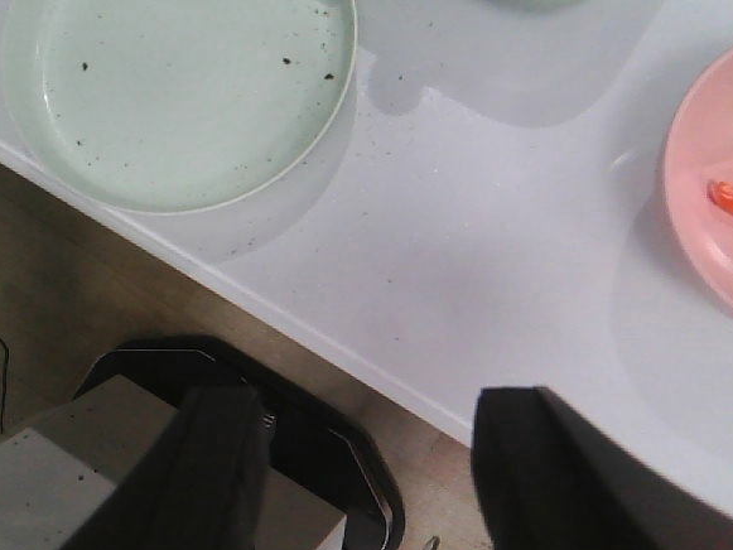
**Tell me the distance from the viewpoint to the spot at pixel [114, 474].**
69.6 cm

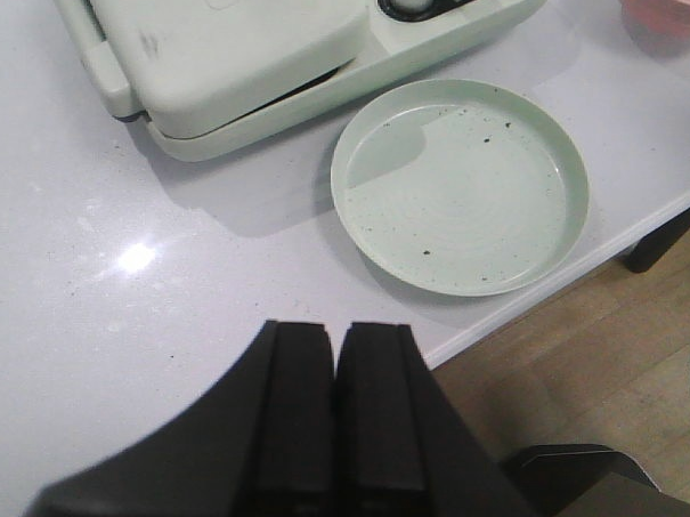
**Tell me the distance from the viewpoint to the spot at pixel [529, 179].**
42.4 cm

